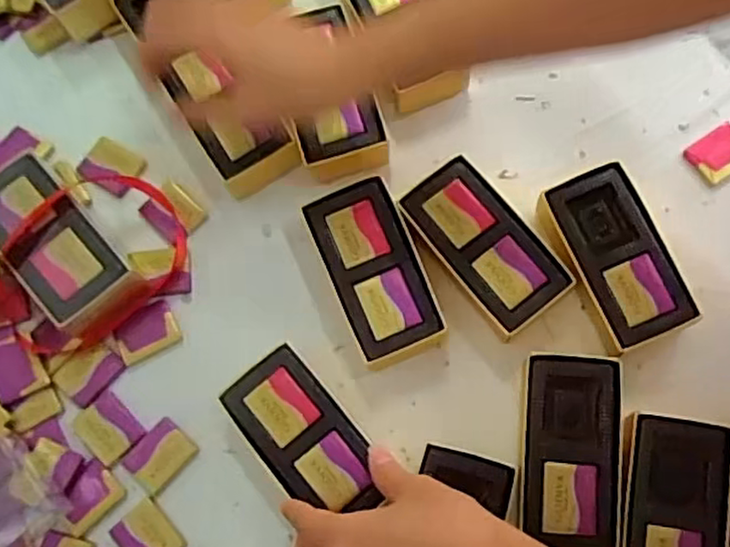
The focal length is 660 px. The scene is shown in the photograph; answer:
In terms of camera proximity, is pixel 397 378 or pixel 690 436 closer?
pixel 690 436

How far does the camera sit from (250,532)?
0.406m

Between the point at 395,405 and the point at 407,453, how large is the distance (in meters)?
0.031

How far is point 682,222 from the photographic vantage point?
1.441 feet

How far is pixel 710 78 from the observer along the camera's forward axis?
0.467 metres

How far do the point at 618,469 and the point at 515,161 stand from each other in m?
0.217

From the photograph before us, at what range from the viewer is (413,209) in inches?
16.83

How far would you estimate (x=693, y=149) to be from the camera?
1.476ft

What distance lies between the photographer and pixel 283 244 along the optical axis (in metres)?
0.463

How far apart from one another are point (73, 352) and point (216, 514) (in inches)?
5.63

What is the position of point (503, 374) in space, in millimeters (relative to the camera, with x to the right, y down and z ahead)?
(90, 65, 419)

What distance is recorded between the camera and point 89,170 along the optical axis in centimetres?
48.8

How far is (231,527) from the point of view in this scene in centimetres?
40.8

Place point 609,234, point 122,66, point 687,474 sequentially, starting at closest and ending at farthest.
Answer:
point 687,474, point 609,234, point 122,66

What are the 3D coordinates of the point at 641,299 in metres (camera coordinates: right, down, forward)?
(0.170, 0.016, 0.395)

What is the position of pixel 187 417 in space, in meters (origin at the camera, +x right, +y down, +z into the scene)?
(-0.114, 0.094, 0.430)

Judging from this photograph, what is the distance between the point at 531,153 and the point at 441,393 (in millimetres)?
180

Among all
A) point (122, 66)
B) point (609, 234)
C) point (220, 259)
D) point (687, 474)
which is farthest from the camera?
point (122, 66)

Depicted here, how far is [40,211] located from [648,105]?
41.6 centimetres

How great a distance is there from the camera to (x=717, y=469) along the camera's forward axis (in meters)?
0.362

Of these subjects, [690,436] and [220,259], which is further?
[220,259]

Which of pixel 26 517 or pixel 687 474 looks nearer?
pixel 687 474

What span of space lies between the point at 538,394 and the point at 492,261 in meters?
0.088
